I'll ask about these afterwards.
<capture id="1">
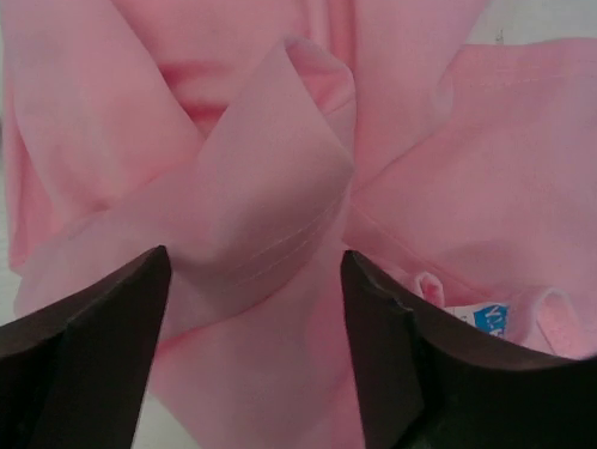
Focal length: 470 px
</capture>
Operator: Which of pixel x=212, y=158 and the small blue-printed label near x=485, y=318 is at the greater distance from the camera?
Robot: the small blue-printed label near x=485, y=318
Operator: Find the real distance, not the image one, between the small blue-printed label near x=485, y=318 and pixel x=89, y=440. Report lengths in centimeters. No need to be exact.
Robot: 18 cm
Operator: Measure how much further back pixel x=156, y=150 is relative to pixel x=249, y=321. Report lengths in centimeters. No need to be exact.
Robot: 3 cm
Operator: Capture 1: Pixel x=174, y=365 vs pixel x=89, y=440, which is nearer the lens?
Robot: pixel x=89, y=440
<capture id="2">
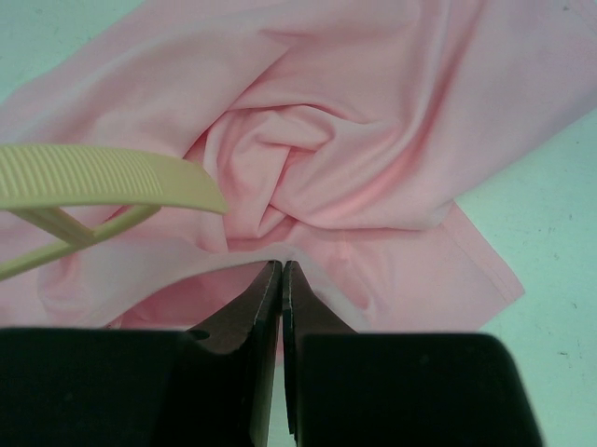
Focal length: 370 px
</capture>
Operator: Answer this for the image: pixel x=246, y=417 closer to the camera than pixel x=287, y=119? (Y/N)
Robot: Y
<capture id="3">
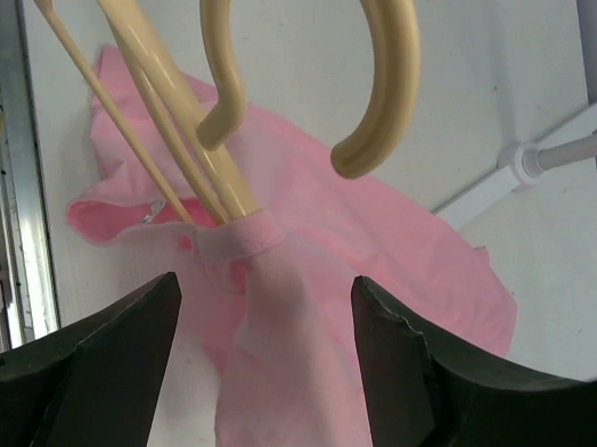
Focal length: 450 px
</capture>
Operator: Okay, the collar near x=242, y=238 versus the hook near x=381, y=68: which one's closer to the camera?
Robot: the hook
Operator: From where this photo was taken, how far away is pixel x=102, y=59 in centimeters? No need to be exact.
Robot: 41 cm
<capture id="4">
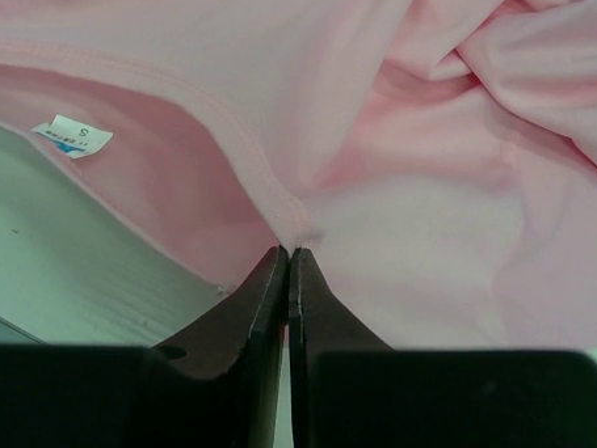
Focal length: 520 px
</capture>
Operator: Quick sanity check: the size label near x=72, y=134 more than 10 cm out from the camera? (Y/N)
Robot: Y
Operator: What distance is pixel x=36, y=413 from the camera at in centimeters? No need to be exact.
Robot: 3 cm
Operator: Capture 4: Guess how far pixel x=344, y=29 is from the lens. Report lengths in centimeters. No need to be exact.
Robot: 24 cm
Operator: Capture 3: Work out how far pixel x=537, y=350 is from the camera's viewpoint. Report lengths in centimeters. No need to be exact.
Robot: 58 cm
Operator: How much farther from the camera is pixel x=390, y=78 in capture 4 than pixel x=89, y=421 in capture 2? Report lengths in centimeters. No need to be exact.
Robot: 22 cm
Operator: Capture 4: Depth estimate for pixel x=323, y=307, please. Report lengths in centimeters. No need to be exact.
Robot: 10 cm
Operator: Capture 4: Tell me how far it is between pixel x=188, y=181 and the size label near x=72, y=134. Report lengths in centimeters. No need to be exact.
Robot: 5 cm
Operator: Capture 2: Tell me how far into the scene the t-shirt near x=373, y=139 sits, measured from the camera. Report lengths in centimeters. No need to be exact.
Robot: 25 cm
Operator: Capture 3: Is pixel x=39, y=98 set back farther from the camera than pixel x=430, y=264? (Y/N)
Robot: N
